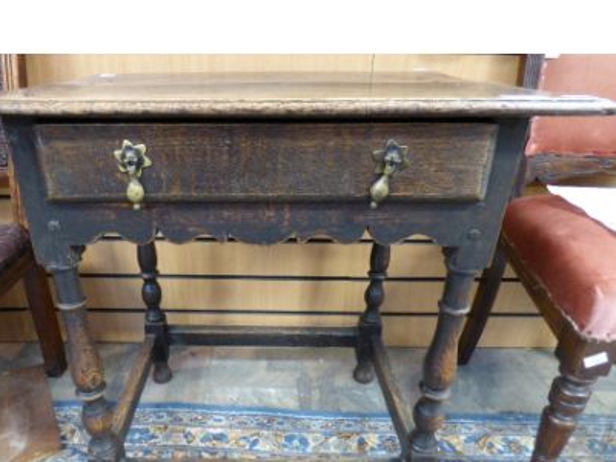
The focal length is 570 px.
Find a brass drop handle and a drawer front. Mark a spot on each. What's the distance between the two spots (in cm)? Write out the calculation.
Brass drop handle: pixel (387, 169), depth: about 72.4 cm
Drawer front: pixel (266, 163), depth: about 73.9 cm
Gap in the image plane: about 15.4 cm
Depth gap = 73.9 - 72.4 = 1.5 cm
Total distance = sqrt(gap in the image plane^2 + depth gap^2) = sqrt(15.4^2 + 1.5^2) = 15.5 cm
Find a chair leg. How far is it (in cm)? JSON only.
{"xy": [553, 435], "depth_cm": 94.2}
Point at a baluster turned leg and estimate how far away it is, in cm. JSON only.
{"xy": [435, 387], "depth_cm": 90.5}
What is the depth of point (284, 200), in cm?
76.4
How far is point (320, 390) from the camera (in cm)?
139.5
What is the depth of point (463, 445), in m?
1.23
